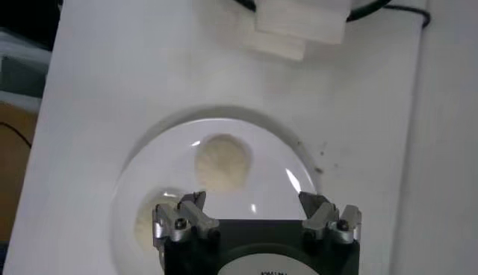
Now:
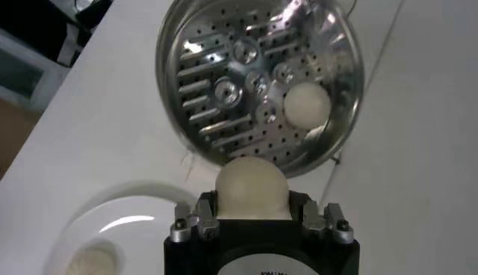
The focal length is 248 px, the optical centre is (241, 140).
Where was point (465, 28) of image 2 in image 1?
out of view
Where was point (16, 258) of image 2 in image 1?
[81, 228]
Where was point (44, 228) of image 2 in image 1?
[98, 189]
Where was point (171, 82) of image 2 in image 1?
out of view
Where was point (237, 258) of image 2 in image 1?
on the gripper
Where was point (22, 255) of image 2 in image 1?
[86, 223]
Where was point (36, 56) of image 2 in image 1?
[41, 51]
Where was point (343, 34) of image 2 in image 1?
out of view
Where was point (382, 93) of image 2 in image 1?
out of view
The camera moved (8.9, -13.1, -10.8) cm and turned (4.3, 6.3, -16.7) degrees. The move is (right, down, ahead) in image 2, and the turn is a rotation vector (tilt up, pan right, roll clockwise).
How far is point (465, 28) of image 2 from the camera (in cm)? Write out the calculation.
Same point in image 1: out of view, so can't triangulate
Depth by eye ~ 70.5 cm
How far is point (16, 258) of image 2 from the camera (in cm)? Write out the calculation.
Same point in image 1: (81, 228)
Lens distortion: small
Corrected for the turn = (81, 228) rotated by (-4.3, -6.3, 16.7) degrees = (11, 198)
Shift in y = 198 - 258 = -60 px
Pixels from centre = 198 - 140 = 58 px
Depth = (focal length * move down - pixels from centre * move ahead) / shift = (248 * (-13.1) - 58 * (-10.8)) / (-60) = (-3248.8 - (-626.4)) / (-60) = -2622.4 / (-60) = 43.7 cm
